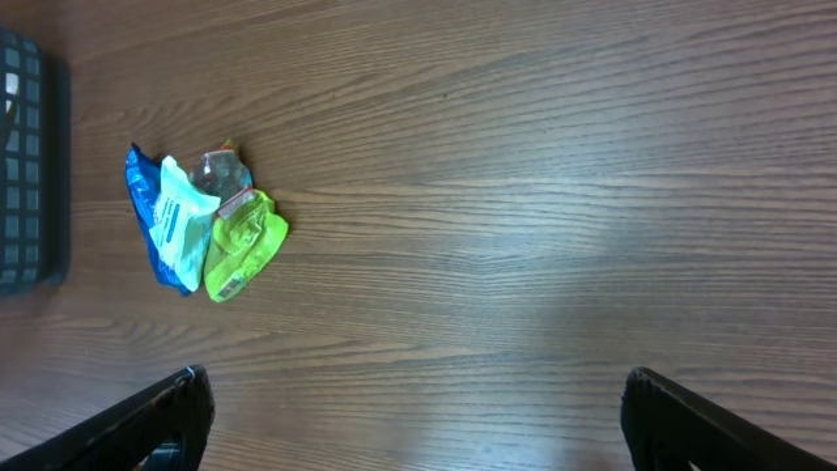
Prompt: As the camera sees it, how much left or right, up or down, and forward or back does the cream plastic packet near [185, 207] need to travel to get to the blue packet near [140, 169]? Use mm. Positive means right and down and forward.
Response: [-91, -50, 69]

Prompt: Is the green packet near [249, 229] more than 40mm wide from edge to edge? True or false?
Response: True.

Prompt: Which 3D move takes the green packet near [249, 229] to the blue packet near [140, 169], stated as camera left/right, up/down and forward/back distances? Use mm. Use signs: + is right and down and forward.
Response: [-148, -72, 43]

